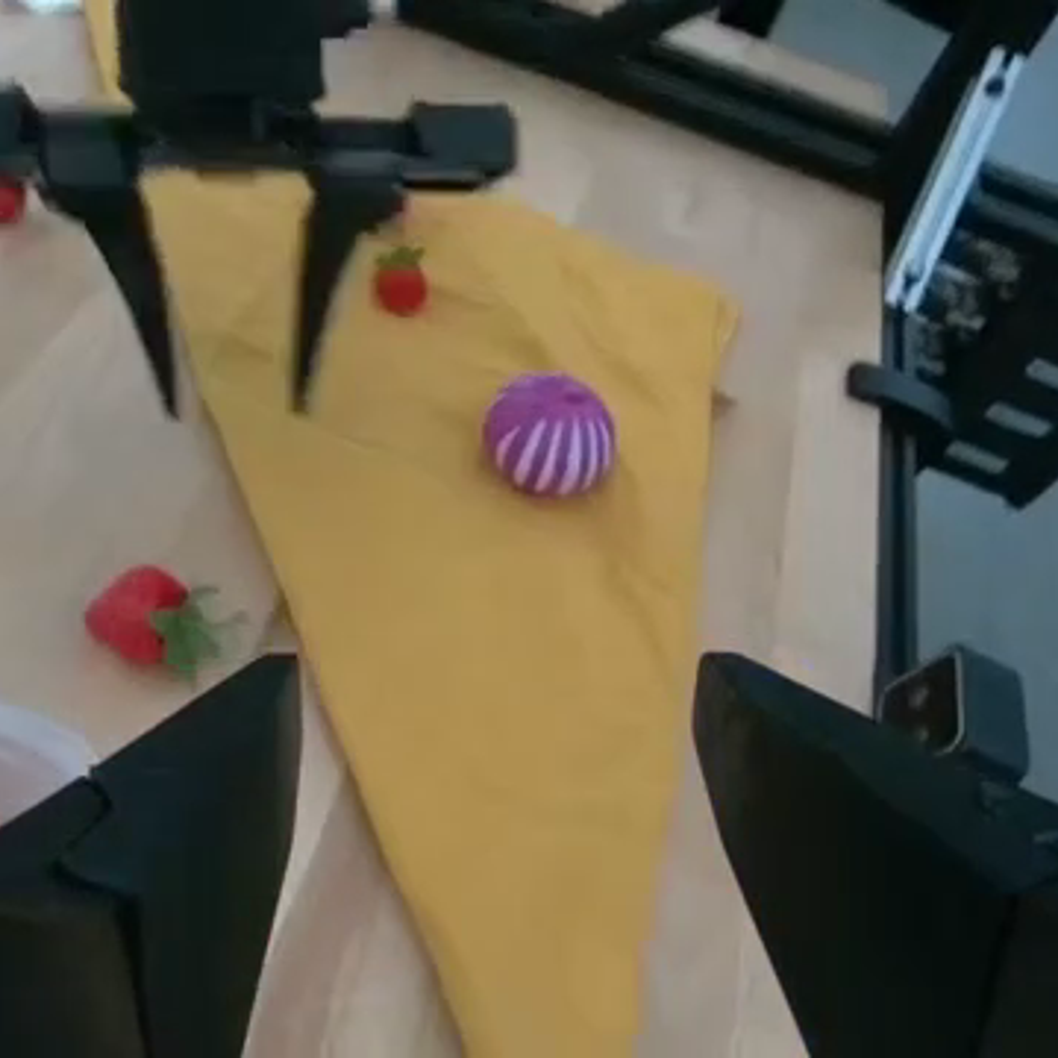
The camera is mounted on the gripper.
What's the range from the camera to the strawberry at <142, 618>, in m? About 0.307 metres.
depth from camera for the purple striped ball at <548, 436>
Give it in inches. About 14.9 inches.
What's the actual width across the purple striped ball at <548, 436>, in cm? About 5.3 centimetres.
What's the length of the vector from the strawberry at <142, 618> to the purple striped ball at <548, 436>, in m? About 0.171 metres.
